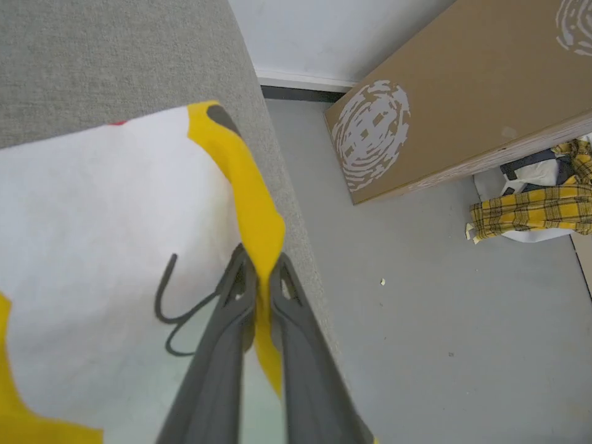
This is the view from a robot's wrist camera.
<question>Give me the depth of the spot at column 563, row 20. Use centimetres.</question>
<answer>39.9 centimeters.</answer>
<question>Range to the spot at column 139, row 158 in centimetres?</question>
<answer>13.6 centimeters.</answer>
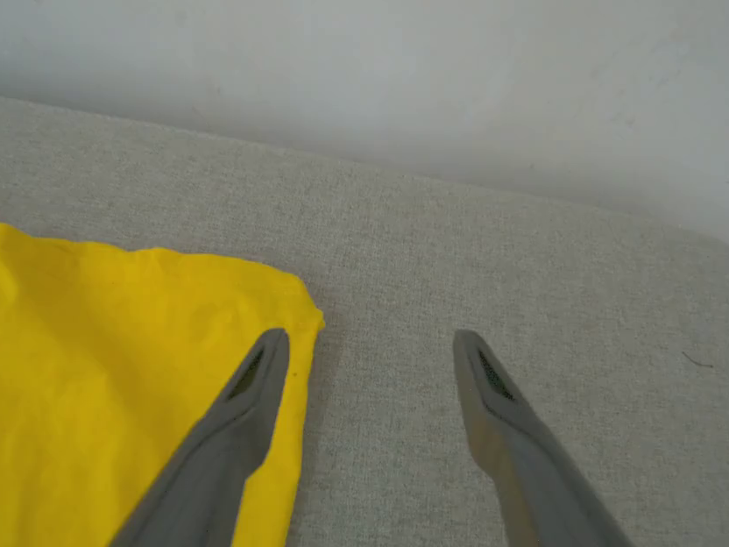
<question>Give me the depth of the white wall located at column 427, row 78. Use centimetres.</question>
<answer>31.5 centimeters.</answer>
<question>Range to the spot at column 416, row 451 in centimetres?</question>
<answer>19.4 centimeters.</answer>
